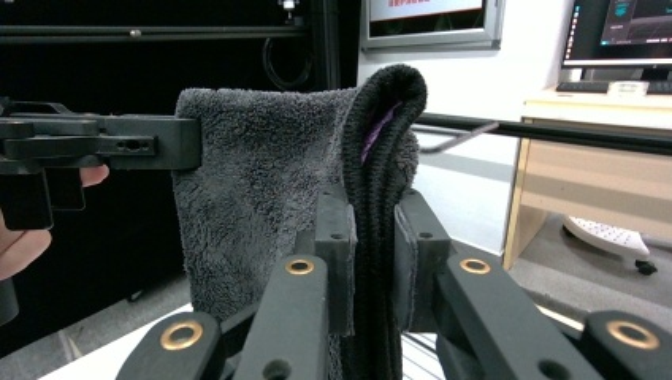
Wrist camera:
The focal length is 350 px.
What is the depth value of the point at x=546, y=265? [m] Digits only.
1.509

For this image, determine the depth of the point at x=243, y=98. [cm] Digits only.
16.1

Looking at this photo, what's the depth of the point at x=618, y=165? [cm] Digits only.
112.8

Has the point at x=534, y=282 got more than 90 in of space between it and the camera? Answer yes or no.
No

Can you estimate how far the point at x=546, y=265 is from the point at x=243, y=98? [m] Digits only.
1.704

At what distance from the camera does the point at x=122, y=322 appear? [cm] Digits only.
135.5

